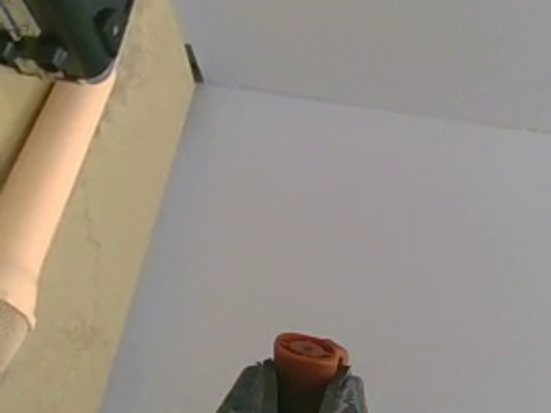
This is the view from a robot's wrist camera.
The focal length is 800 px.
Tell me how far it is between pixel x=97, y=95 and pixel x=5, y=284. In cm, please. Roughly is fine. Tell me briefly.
Around 15 centimeters, point to point.

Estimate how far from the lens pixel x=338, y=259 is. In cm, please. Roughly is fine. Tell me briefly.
Somewhere near 78 centimeters.

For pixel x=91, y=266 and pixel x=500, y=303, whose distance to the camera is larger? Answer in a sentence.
I'd go with pixel x=500, y=303.

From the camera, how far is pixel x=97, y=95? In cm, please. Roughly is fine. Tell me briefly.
Estimated at 51 centimeters.

